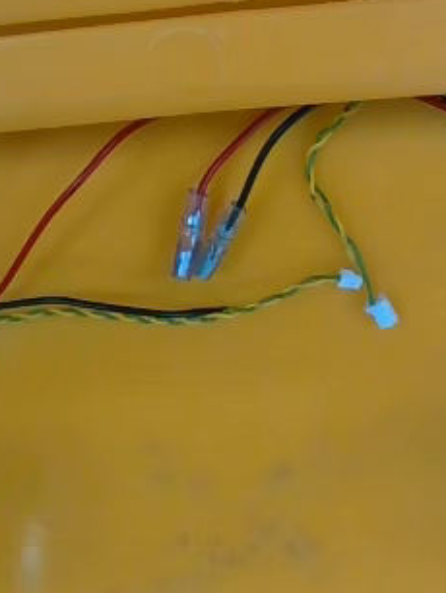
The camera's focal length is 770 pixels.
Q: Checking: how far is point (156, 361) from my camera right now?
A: Approximately 21.3 centimetres
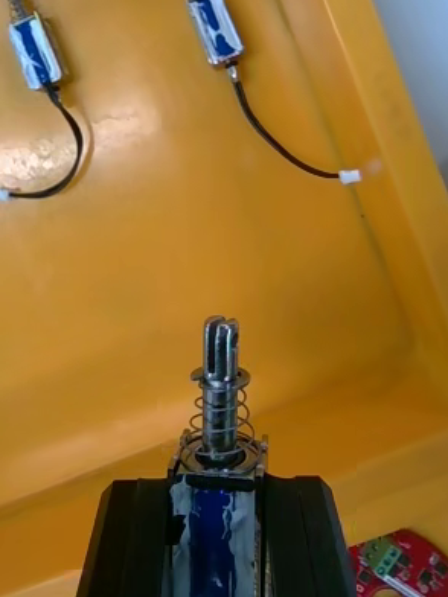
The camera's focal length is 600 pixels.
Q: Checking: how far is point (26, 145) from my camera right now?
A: Approximately 26.3 centimetres
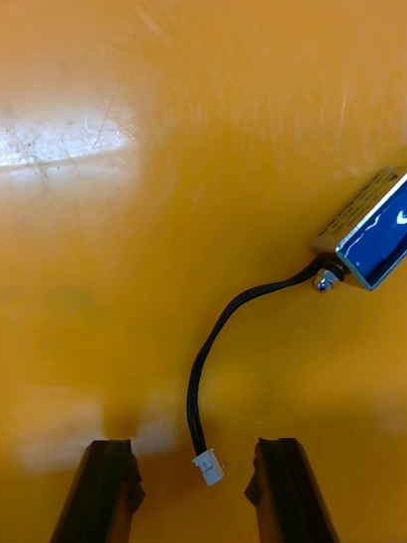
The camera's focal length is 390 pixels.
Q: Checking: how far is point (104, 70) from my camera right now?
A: Approximately 9.2 centimetres
